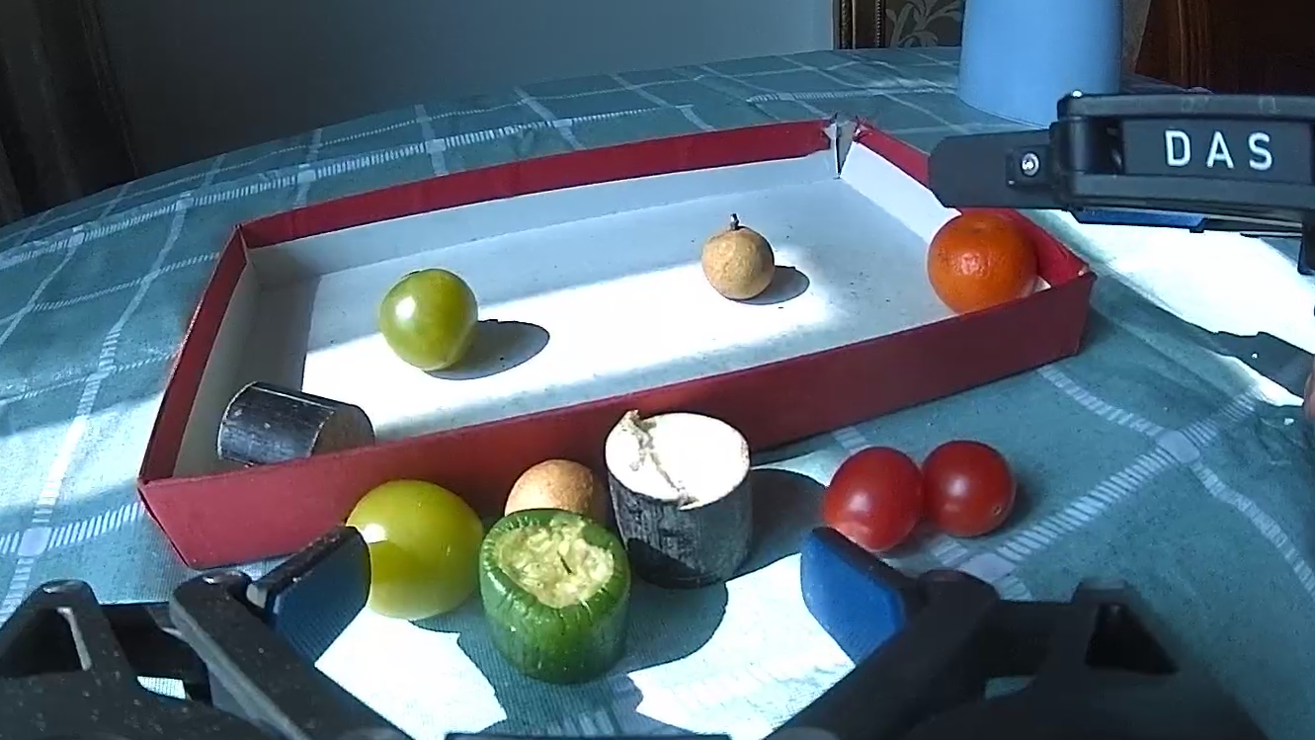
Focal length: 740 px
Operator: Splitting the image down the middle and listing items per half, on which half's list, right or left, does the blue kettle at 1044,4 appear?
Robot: right
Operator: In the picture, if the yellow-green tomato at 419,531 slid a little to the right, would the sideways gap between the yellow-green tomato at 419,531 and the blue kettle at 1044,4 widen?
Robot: no
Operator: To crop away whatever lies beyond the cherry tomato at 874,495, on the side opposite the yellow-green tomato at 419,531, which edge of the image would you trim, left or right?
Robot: right
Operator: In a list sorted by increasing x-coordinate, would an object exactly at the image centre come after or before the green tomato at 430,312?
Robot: after
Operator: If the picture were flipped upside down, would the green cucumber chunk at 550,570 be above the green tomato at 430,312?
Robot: yes
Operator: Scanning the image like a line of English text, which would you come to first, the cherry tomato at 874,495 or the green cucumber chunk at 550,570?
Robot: the green cucumber chunk
